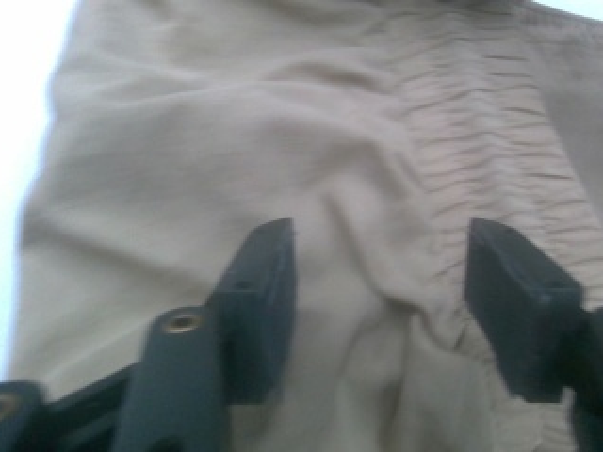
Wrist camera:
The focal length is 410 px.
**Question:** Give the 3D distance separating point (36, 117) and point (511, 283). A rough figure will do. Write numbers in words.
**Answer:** nineteen centimetres

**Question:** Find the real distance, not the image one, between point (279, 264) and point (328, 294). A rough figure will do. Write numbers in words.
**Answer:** five centimetres

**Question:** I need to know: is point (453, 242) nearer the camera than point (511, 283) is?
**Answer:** no

